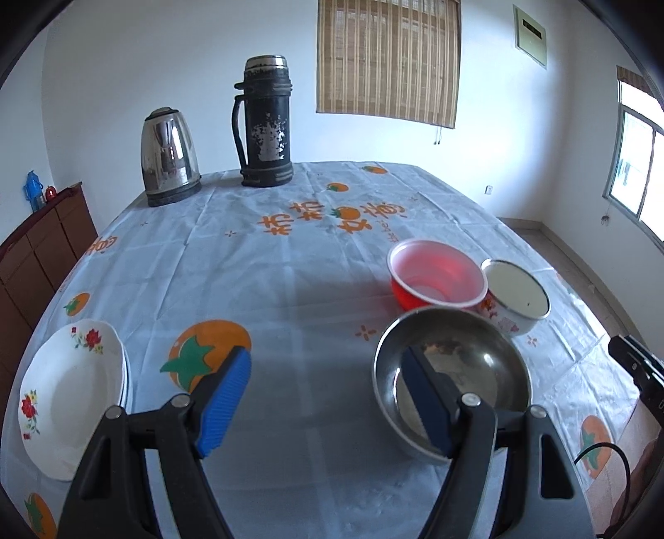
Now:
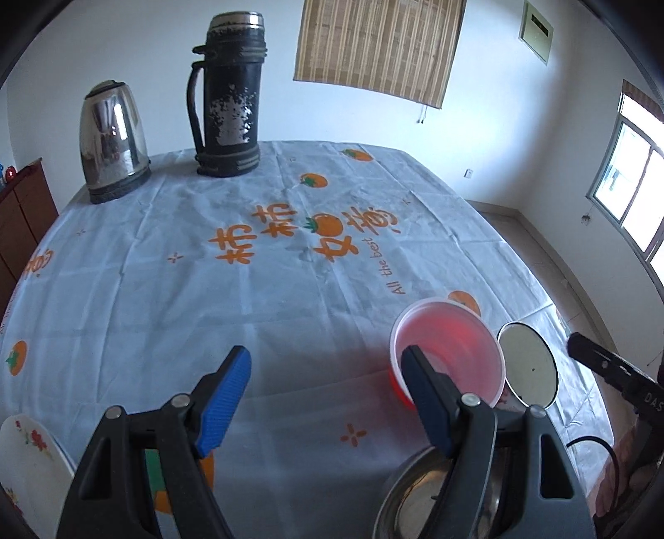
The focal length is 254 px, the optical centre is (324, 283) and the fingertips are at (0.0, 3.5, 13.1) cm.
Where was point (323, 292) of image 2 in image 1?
[344, 249]
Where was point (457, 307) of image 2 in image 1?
[444, 245]
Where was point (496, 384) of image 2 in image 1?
[479, 291]
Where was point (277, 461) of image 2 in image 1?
[302, 348]
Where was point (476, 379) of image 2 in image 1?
[463, 293]
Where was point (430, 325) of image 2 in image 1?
[423, 263]
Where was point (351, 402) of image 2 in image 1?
[364, 312]
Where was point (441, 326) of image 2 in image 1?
[433, 263]
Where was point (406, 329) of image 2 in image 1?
[402, 262]
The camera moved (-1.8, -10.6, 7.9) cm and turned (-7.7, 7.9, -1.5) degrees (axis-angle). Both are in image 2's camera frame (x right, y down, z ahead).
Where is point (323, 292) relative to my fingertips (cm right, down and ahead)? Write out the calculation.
Match in image 1: (344, 249)
Lens distortion: small
Corrected for the turn = (344, 249) rotated by (7.7, -7.9, 1.5) degrees = (310, 214)
Parallax in y = 214 - 292 = -78 px
Pixels from centre = 214 - 283 = -69 px
Depth = (focal length * move down - pixels from centre * move ahead) / parallax = (254 * (-10.6) - (-69) * 7.9) / (-78) = (-2692.4 - (-545.1)) / (-78) = -2147.3 / (-78) = 27.5 cm
Right of the camera = (x - centre x) * depth / focal length = (323 - 324) * 27.5 / 254 = -0.1 cm
Down from the camera = (y - centre y) * depth / focal length = (292 - 283) * 27.5 / 254 = 1.0 cm
Offset = (right, down, depth) - fingertips = (-0.1, 1.0, 27.5) - (0.0, 3.5, 13.1) = (-0.1, -2.5, 14.4) cm
Between the fingers? no
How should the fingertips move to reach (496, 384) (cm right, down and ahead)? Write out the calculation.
Match in image 1: (479, 291)
Lens distortion: too large to triangulate
Depth by eye ≈ 16.9 cm
Right of the camera ≈ 14.7 cm
Down from the camera ≈ 8.7 cm
Offset = (right, down, depth) - fingertips = (14.7, 8.7, 16.9) - (0.0, 3.5, 13.1) = (14.7, 5.2, 3.8) cm
Between the fingers? no
